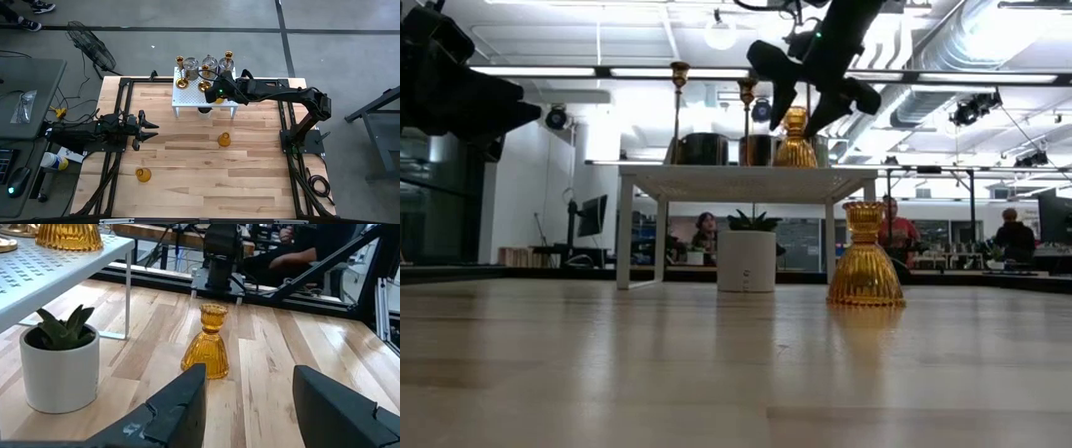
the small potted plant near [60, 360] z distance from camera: 12 inches.
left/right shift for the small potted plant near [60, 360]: 7 inches left.
